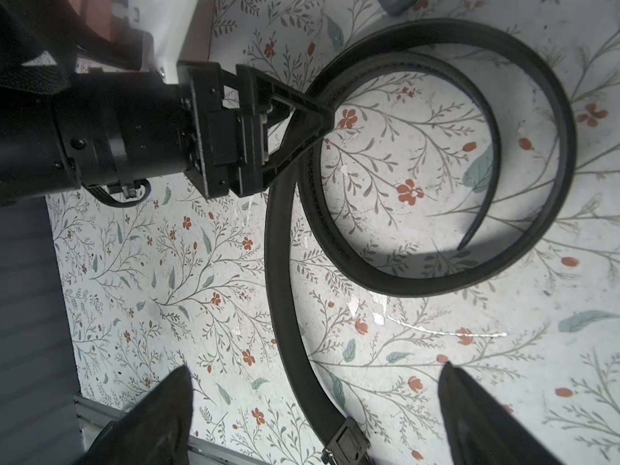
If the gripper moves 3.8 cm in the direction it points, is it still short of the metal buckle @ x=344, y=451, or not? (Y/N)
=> Y.
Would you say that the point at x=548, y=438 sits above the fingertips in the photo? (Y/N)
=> N.
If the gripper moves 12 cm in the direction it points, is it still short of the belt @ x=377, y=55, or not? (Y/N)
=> Y.
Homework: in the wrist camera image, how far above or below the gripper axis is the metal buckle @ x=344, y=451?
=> Down by 19.4 cm.
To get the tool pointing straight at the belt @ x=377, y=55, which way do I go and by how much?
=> Right by 4.0 cm / up by 8.7 cm.
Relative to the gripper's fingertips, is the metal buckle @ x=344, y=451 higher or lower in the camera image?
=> Lower.
